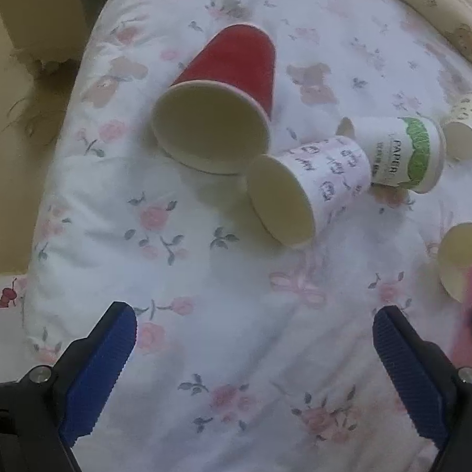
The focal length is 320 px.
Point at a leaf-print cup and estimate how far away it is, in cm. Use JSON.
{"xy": [302, 188], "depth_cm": 18.7}
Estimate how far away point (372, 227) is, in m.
0.268
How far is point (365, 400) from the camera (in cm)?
20.7
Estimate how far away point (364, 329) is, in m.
0.232
